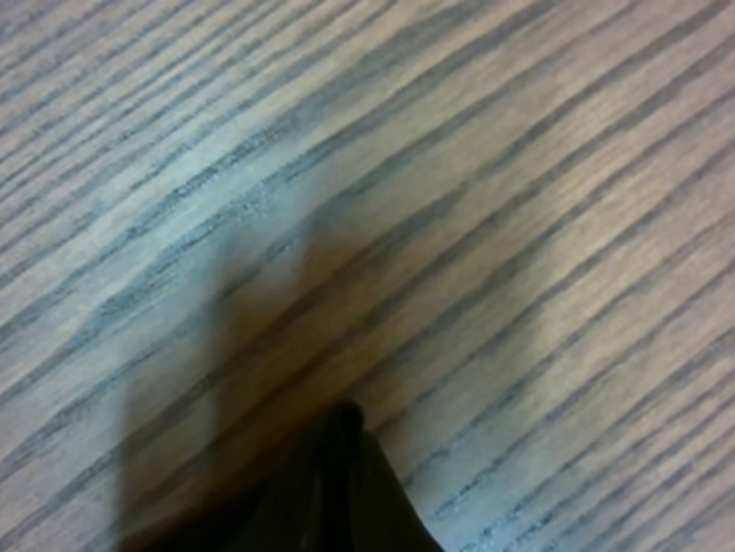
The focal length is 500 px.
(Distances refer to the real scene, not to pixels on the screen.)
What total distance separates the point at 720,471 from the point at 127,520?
122 mm

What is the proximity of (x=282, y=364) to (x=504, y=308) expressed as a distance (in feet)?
0.151

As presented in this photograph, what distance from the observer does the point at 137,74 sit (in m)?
0.093

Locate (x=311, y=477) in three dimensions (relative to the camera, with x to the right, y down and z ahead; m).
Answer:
(-0.008, 0.029, 0.072)

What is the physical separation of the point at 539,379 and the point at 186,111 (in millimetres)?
89

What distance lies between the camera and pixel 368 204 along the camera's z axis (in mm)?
99

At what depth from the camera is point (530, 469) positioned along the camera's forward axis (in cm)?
10.4

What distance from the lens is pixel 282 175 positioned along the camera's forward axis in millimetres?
97

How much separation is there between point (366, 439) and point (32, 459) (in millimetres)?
65

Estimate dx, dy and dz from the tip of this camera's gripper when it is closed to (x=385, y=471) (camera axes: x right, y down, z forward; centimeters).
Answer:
(0.9, -0.5, -2.0)

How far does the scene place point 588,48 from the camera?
0.341 feet

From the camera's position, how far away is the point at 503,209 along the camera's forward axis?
0.335 ft

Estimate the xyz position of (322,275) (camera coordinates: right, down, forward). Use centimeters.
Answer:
(-0.9, 0.0, 9.8)

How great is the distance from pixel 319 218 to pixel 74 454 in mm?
66

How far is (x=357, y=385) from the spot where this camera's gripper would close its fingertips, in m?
0.014

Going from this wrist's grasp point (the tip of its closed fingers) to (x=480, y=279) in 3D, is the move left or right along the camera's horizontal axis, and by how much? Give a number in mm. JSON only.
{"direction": "right", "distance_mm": 29}

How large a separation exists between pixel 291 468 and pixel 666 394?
0.081 metres

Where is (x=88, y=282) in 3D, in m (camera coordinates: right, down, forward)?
(-0.054, 0.001, 0.092)

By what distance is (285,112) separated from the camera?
9.6 centimetres

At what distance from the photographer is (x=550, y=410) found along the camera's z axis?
0.342 feet

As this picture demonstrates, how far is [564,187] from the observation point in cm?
10.4
